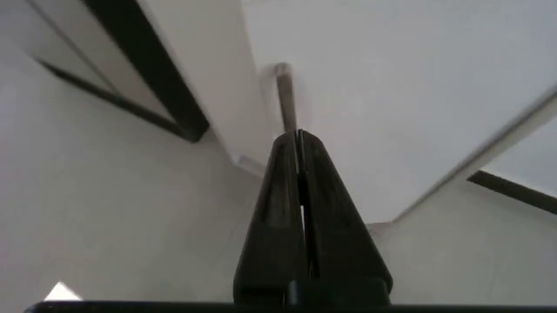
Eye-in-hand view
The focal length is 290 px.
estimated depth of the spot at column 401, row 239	0.797 meters
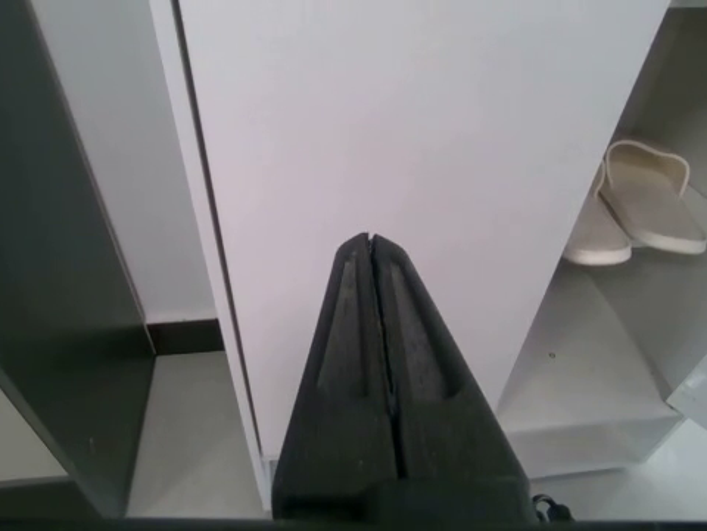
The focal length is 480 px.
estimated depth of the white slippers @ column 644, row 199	0.452 meters
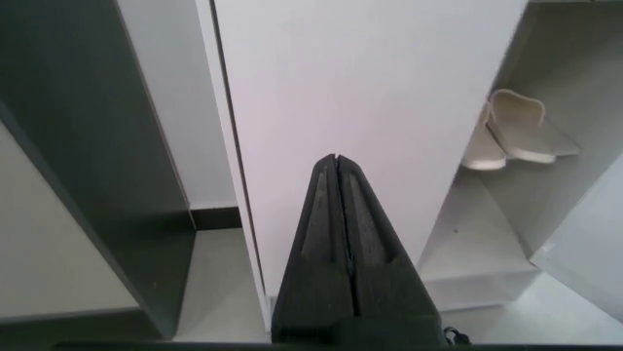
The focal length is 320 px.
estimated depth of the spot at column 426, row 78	0.266 meters
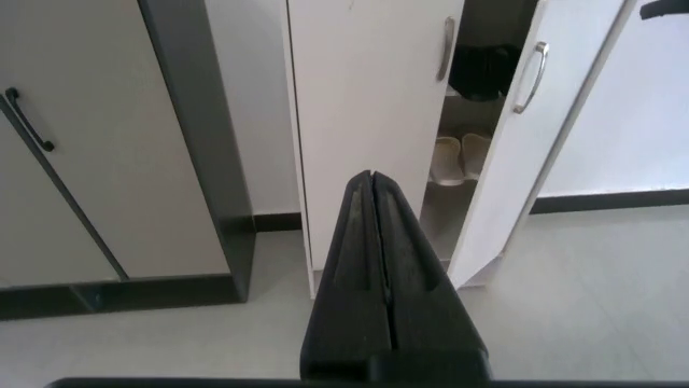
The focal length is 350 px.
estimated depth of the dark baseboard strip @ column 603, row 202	1.097 meters
